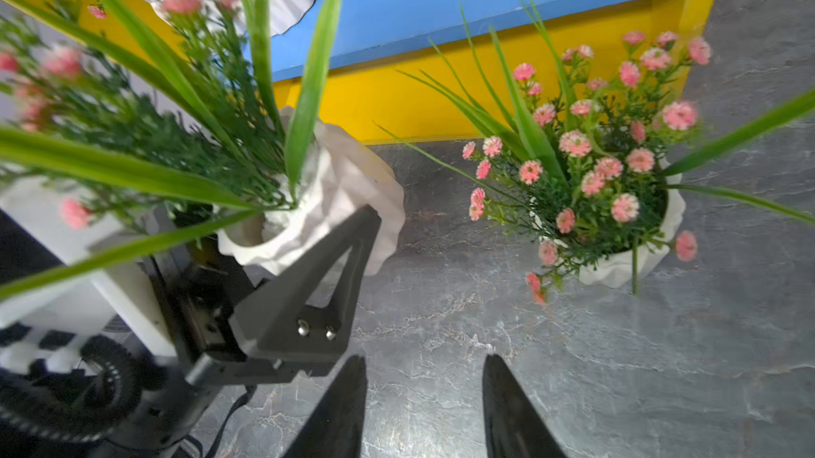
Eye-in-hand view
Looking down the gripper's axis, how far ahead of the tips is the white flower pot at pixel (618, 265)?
3.4 inches

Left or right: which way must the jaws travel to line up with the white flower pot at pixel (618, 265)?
right

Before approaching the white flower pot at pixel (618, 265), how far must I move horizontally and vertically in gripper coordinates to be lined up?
4.4 inches right, then 1.1 inches down

